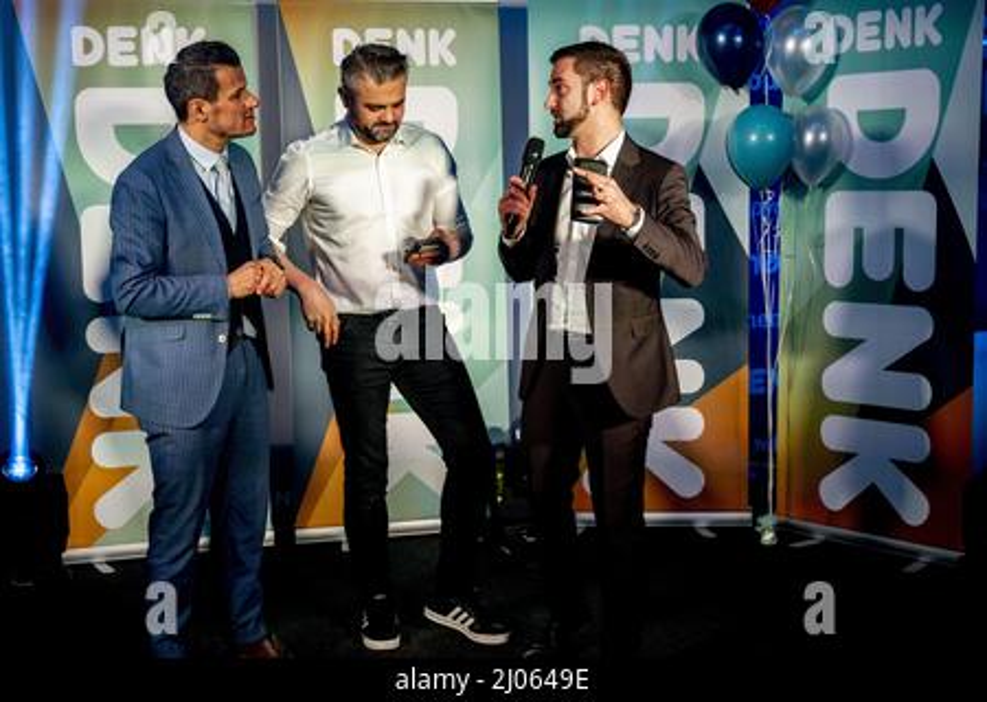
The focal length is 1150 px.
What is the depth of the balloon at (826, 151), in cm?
433.2
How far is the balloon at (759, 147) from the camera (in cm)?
427.0
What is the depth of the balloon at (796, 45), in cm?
427.3
